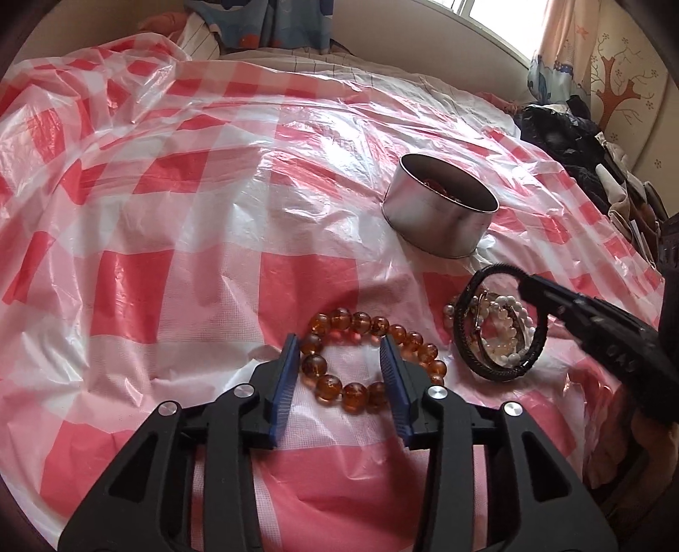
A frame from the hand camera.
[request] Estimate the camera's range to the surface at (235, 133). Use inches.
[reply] Around 8.1in.
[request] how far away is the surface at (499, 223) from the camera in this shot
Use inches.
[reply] 9.7in, roughly.
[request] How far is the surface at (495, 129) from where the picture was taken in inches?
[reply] 22.5in, roughly.
